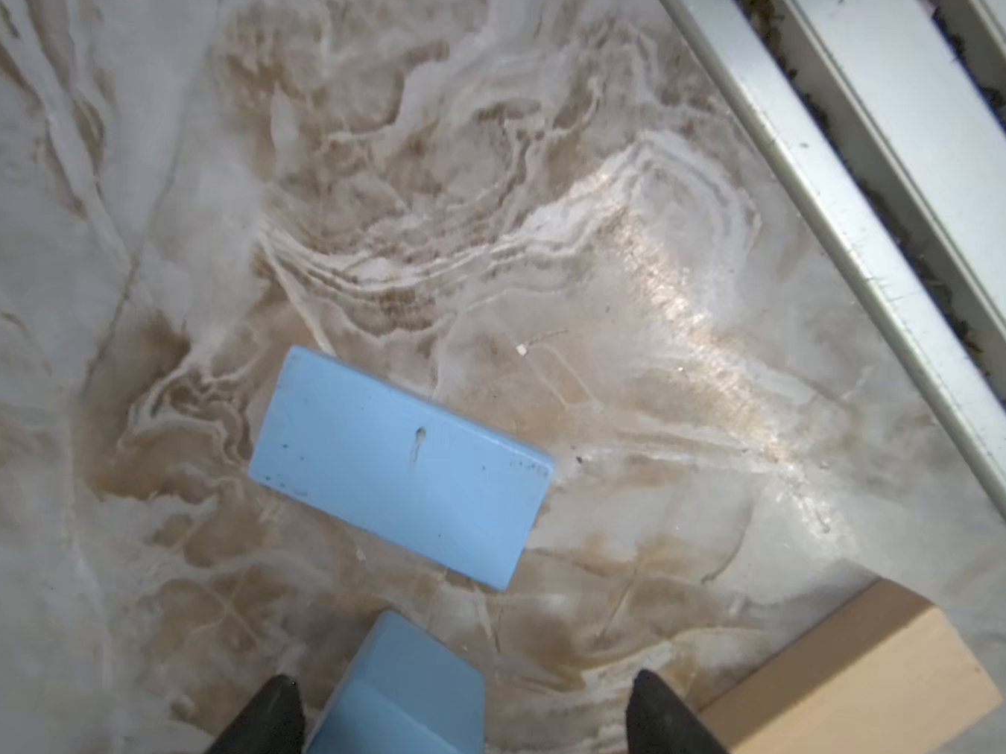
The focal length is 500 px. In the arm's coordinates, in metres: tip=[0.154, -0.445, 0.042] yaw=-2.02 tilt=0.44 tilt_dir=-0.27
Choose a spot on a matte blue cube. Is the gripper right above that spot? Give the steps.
Matte blue cube: pixel (393, 729)
Where the gripper would land: (475, 628)
Error right in the picture ≈ -0.013 m
Error up in the picture ≈ -0.004 m
Picture right, in the arm's axes = (cos(yaw), sin(yaw)) = (cos(-2.02), sin(-2.02)) = (-0.434, -0.901)
Picture up, in the arm's axes = (-sin(yaw), cos(yaw)) = (0.901, -0.434)
Move = error right × picture right + error up × picture up = -0.013 × (-0.434, -0.901) + (-0.004) × (0.901, -0.434) = (0.002, 0.013) m
Target = tip + move = (0.154, -0.445) + (0.002, 0.013) = (0.156, -0.432) m
Distance to move = √(0.002² + 0.013²) = 0.013 m
Lined up (within 0.02 m)? 0.013 < 0.02, so yes
